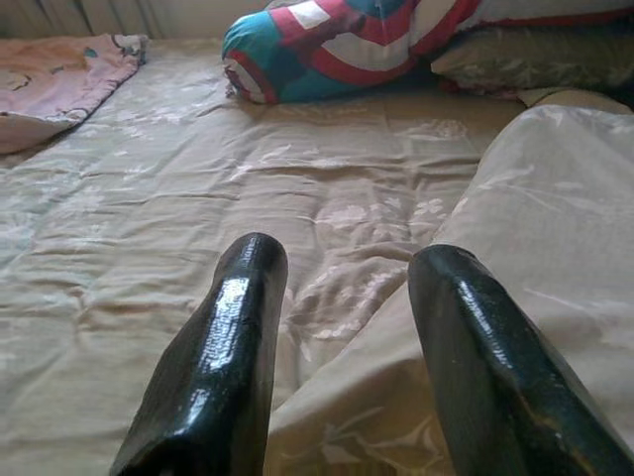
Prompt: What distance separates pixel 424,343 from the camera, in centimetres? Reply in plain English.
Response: I'd say 9.9 cm.

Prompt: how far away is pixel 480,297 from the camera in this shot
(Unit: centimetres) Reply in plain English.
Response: It's roughly 7.3 cm from the lens.

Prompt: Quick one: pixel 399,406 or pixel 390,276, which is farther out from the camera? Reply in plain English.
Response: I'd go with pixel 390,276.

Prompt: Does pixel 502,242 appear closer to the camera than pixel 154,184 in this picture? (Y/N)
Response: Y

